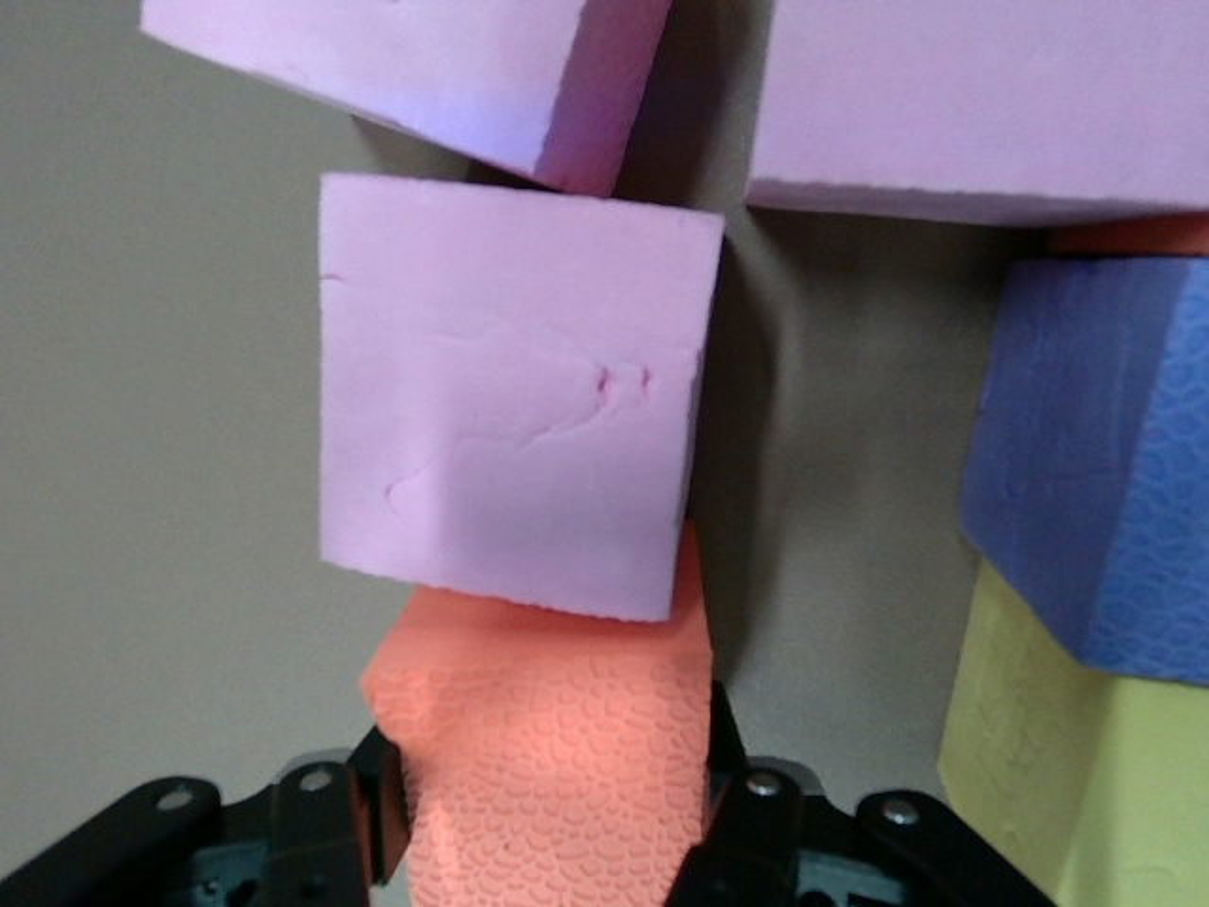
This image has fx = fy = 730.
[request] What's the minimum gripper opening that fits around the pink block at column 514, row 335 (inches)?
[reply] 2 in
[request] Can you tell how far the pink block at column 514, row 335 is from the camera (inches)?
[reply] 4 in
